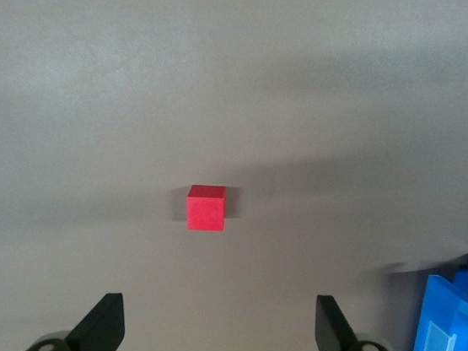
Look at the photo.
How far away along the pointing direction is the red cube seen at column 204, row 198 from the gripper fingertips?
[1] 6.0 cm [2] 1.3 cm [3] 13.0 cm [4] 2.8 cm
[3] 13.0 cm

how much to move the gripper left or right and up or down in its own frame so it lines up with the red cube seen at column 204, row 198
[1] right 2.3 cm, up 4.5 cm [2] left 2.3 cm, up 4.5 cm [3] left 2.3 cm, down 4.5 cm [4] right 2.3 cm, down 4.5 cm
[2] left 2.3 cm, up 4.5 cm

